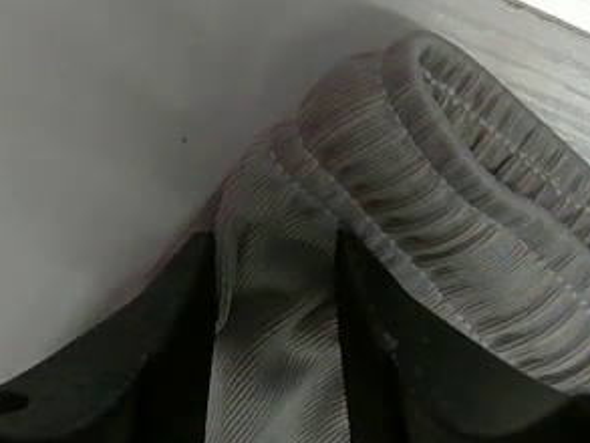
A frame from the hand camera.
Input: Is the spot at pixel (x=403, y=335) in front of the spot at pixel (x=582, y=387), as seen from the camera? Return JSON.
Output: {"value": true}
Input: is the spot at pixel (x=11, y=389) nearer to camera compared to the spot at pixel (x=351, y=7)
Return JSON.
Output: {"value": true}
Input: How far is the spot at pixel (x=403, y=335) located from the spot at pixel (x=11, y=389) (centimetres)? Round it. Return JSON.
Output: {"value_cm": 5}
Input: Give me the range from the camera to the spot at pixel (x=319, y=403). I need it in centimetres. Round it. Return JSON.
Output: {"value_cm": 16}
